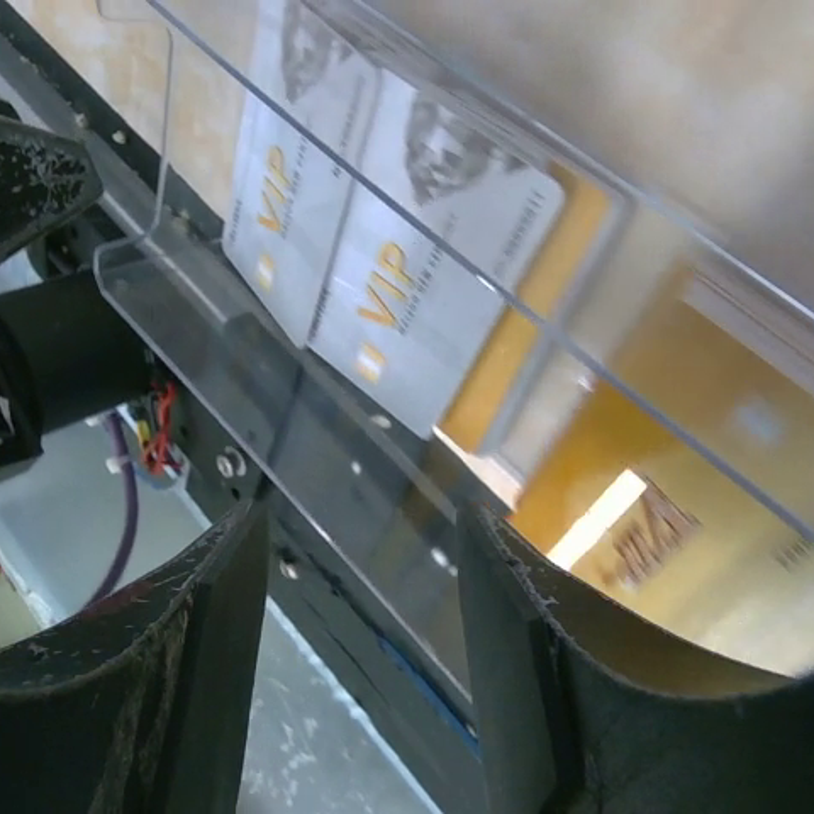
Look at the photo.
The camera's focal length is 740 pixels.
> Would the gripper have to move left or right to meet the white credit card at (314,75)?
Left!
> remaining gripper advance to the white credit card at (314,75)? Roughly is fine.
11 cm ahead.
